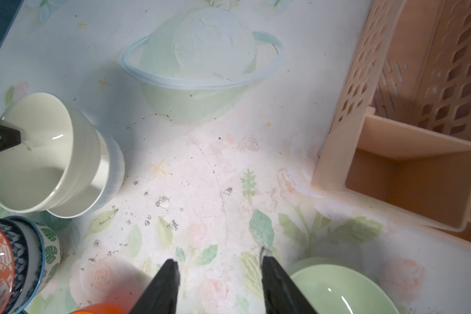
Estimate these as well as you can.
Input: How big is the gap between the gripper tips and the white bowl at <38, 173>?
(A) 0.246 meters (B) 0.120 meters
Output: A
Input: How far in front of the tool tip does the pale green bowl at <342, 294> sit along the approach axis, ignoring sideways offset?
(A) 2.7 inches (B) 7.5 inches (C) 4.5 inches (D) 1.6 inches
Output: A
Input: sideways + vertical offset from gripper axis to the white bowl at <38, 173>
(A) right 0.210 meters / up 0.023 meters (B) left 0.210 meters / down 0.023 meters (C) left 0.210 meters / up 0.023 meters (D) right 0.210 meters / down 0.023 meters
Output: B
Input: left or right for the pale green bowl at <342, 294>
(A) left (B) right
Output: B
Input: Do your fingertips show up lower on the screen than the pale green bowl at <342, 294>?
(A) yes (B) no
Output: B
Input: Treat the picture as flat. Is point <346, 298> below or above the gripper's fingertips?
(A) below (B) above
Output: A
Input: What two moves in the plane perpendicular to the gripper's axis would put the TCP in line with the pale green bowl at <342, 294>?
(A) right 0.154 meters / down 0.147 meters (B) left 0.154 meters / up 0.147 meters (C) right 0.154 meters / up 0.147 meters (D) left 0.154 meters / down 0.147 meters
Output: A
